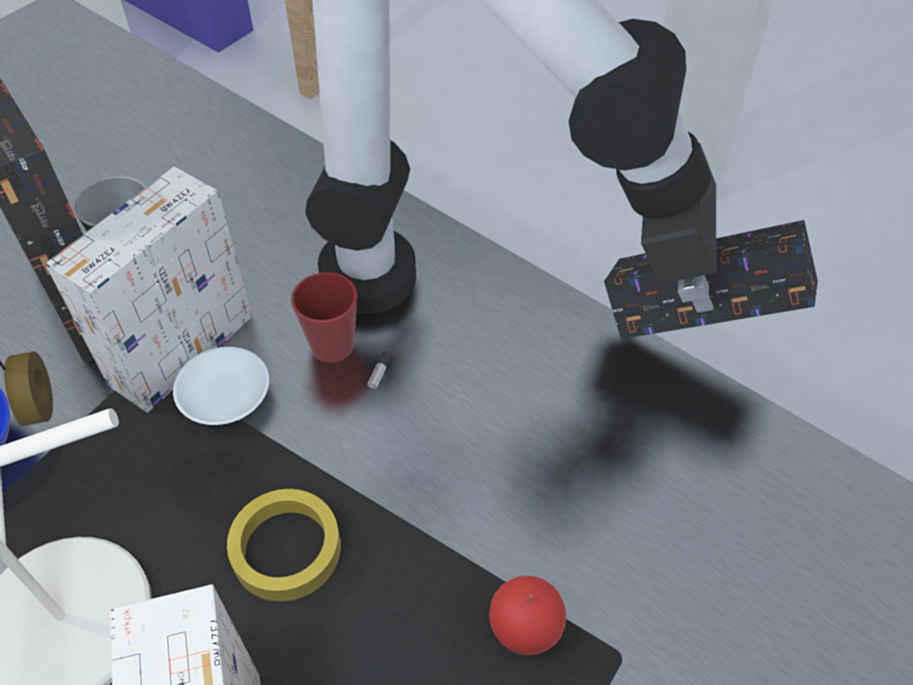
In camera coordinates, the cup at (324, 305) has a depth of 98.8 cm.
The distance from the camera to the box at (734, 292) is 88.3 cm.
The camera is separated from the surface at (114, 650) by 60.7 cm.
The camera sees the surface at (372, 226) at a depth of 92.2 cm.
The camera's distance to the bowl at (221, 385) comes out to 96.5 cm.
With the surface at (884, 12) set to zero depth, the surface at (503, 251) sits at -140.2 cm.
